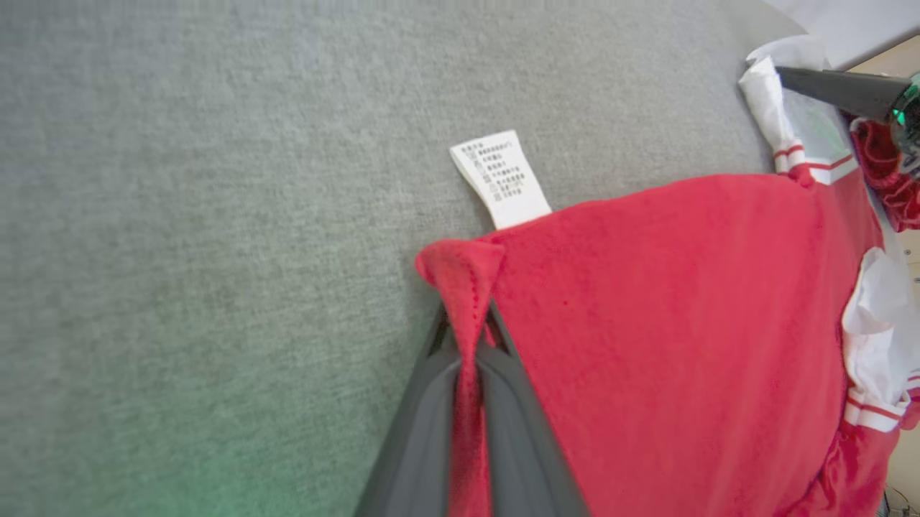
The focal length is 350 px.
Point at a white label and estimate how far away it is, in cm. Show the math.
Location: (490, 160)
Edge pixels: (480, 138), (519, 223)
Span in pixels = √((519 − 480)² + (223 − 138)²) = 94 px
Real span ≈ 3.1 cm
Depth = focal length × real span ÷ span in pixels = 350 × 3.1 ÷ 94 = 11.5 cm
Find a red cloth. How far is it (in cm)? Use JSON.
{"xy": [669, 289], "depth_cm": 13.2}
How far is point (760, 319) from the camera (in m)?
0.153
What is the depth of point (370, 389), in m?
0.087
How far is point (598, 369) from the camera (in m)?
0.109
